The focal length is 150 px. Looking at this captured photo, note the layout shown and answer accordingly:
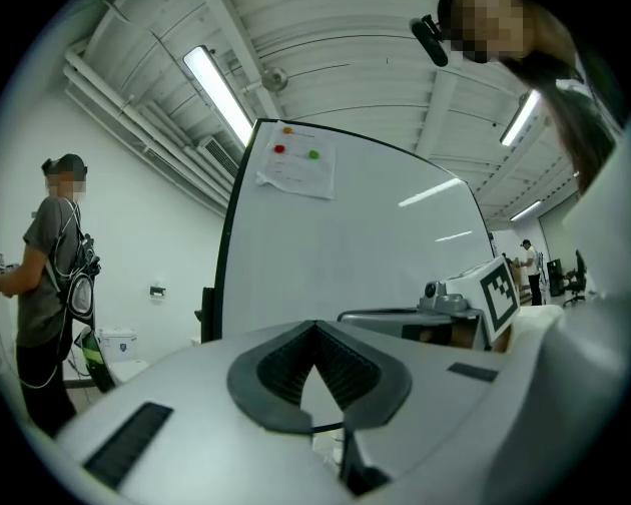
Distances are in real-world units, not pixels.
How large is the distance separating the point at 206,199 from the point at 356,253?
8.552ft

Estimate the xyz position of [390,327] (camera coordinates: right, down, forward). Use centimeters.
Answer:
(6.2, 6.2, 11.1)

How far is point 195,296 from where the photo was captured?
179.9 cm

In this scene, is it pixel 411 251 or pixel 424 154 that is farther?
pixel 424 154

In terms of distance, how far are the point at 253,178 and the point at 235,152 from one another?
5.894 ft

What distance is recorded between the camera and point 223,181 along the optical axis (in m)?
1.812

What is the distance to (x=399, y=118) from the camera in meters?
1.272

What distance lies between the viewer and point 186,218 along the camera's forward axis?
5.707 ft

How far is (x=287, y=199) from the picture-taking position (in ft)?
1.244

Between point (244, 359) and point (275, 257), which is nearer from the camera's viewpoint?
point (244, 359)

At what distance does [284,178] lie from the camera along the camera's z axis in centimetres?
39.3

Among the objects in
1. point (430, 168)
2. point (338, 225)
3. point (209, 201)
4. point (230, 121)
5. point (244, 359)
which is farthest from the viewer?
point (209, 201)

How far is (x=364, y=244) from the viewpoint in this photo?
1.314ft

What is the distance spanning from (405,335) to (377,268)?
30.5cm

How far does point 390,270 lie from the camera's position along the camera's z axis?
15.86 inches

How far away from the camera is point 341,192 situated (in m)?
0.427

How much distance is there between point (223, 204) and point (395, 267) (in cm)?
263.0

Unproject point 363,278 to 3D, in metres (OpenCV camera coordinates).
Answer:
(0.122, 0.066, 0.376)

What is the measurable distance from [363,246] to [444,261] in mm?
381

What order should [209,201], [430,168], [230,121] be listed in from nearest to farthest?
1. [430,168]
2. [230,121]
3. [209,201]

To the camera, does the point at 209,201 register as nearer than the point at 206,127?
No

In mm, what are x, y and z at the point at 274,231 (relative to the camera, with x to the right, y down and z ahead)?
(-96, -49, 350)

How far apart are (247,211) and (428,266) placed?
582 mm
